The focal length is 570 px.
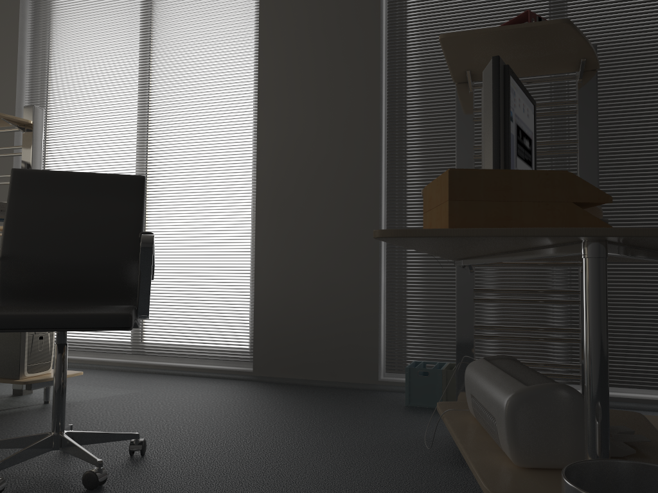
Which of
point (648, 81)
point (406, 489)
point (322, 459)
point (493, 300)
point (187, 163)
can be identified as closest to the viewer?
point (406, 489)

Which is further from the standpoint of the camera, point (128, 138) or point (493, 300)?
point (128, 138)

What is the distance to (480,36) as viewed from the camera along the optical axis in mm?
1913

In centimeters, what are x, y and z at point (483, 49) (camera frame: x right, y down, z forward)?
(55, -70, 202)

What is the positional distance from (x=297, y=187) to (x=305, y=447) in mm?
1769

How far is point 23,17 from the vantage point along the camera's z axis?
435 cm

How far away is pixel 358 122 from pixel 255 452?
80.4 inches

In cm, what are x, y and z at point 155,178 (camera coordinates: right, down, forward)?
(-124, -49, 406)

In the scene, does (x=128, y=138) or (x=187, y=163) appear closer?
(x=187, y=163)

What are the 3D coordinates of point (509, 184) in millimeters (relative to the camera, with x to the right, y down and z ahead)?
(334, -115, 1053)

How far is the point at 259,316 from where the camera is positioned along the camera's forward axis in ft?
11.6

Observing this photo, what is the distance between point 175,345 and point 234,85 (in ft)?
5.79

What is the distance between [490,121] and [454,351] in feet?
5.97

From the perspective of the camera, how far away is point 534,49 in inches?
79.5

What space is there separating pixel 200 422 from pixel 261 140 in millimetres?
1816

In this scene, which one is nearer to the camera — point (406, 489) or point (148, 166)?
point (406, 489)

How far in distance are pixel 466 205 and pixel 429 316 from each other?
2309 mm

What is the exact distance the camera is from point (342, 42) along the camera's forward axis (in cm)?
347

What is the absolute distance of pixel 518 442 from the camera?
1088 millimetres

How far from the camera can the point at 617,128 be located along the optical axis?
303 cm

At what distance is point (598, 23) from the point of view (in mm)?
3077

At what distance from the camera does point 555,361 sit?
3060 millimetres

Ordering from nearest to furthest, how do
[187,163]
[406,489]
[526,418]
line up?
[526,418] → [406,489] → [187,163]
